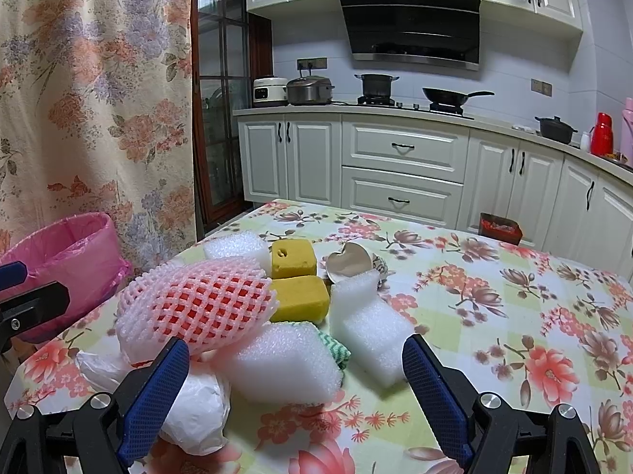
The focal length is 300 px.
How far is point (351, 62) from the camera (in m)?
1.809
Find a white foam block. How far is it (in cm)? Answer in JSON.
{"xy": [282, 364], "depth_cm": 17.1}
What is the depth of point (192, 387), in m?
0.170
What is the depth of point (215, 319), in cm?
17.4
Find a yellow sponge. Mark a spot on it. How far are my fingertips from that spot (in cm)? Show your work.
Where the fingertips would meet: at (299, 344), depth ≈ 12.9 cm
Yellow sponge: at (293, 258), depth ≈ 35.9 cm
Forward = object depth - fingertip depth = 35.9 - 12.9 = 23.0 cm
Right of the fingertips ≈ -0.5 cm
Down from the fingertips ≈ -4.1 cm
Total distance = sqrt(forward^2 + right^2 + down^2) = sqrt(23.0^2 + (-0.5)^2 + (-4.1)^2) = 23.4 cm
